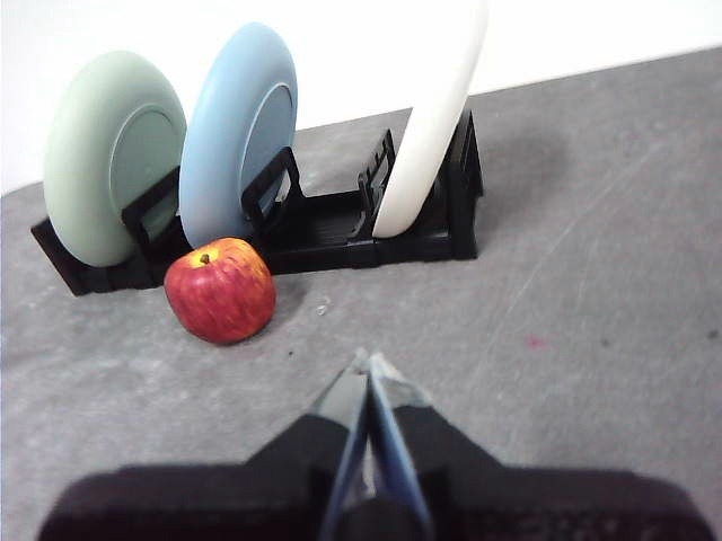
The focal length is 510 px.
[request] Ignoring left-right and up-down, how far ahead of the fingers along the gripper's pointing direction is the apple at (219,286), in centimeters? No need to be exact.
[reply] 20 centimeters
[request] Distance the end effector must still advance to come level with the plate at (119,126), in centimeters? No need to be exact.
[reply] 31 centimeters
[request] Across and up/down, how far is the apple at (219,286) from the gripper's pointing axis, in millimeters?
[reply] 100 millimeters left, 61 millimeters down
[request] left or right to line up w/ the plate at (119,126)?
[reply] left
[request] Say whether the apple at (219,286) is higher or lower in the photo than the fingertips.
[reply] higher
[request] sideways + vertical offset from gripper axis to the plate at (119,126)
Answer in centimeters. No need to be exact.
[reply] 20 centimeters left, 3 centimeters up
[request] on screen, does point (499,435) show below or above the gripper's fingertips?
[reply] below
